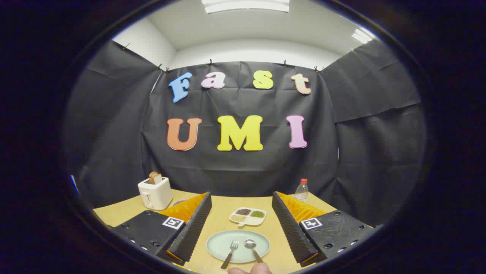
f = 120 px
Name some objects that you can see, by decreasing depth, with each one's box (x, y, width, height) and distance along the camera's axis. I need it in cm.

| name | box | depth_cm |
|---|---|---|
| orange letter | [291, 73, 20, 21] | 102.8 |
| yellow letter | [253, 70, 20, 19] | 102.4 |
| pink letter | [201, 72, 25, 17] | 99.7 |
| yellow letter | [217, 115, 46, 36] | 96.5 |
| pink letter | [286, 115, 21, 34] | 96.1 |
| blue letter | [169, 72, 23, 31] | 96.0 |
| orange letter | [167, 118, 35, 33] | 89.9 |
| divided food tray | [229, 207, 38, 21] | 47.1 |
| clear plastic bottle | [295, 178, 14, 24] | 45.1 |

